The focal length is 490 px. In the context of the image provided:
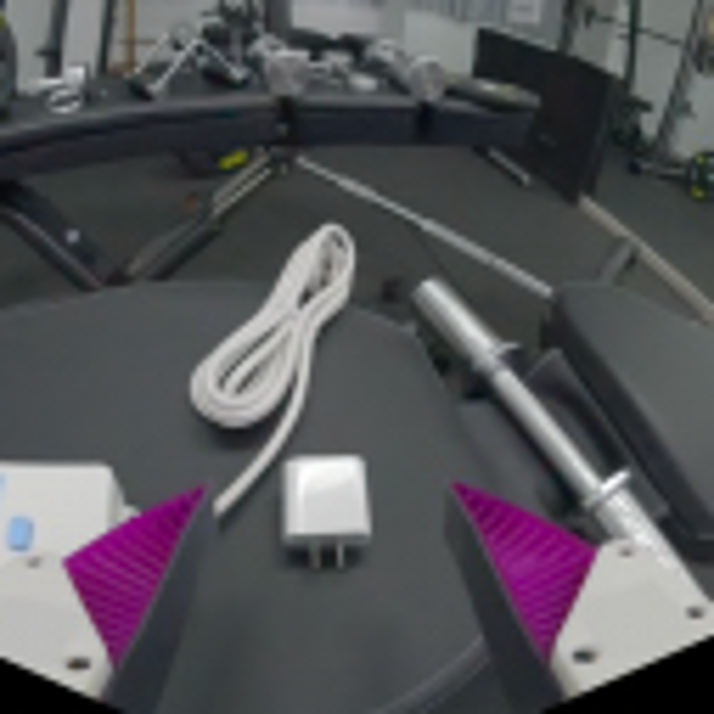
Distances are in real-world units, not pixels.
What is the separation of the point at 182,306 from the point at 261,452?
0.501ft

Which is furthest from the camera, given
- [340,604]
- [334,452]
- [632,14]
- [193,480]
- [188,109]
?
[632,14]

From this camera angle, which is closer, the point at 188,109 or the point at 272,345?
the point at 272,345

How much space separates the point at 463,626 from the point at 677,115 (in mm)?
3723

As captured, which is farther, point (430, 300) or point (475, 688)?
point (430, 300)

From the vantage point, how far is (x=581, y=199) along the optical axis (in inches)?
84.65

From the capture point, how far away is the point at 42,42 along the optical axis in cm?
234.4

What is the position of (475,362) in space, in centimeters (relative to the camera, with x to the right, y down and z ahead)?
(10.9, 0.6, 44.7)

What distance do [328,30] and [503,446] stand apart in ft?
14.704

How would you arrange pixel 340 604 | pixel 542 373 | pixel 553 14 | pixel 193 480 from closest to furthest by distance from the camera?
pixel 340 604 < pixel 193 480 < pixel 542 373 < pixel 553 14

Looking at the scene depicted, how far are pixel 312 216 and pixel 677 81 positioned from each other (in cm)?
290.4

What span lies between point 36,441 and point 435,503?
0.254m

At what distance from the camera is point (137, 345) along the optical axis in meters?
0.340

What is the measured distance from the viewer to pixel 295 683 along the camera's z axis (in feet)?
0.636

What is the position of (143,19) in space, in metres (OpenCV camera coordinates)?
(-1.812, -2.840, 3.163)

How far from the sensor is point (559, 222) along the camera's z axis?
2003mm

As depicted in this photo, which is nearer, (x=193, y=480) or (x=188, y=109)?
(x=193, y=480)

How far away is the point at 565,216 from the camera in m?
2.059

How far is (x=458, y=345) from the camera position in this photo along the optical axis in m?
0.463

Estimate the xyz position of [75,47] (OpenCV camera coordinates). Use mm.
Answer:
(-2221, -2398, 2831)

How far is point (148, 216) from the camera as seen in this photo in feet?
5.177

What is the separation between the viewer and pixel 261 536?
253 mm

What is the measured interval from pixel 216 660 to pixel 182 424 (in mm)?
154
